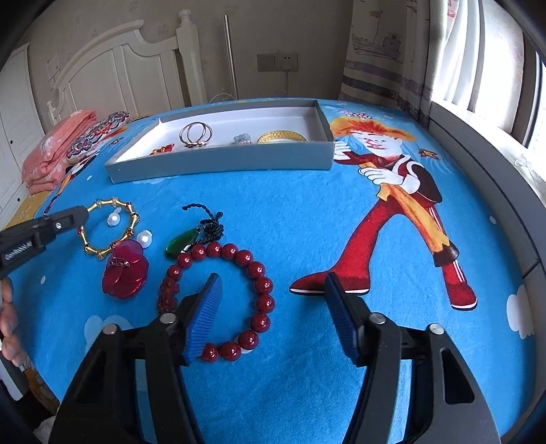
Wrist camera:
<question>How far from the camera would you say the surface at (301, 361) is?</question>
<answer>Roughly 10cm from the viewpoint.</answer>
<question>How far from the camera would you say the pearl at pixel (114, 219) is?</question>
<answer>Roughly 17cm from the viewpoint.</answer>
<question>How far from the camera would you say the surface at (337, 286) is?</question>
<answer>Roughly 10cm from the viewpoint.</answer>
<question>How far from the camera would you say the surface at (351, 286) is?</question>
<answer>Roughly 12cm from the viewpoint.</answer>
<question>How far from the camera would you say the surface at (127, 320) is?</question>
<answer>Roughly 11cm from the viewpoint.</answer>
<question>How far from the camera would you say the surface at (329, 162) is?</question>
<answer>Roughly 20cm from the viewpoint.</answer>
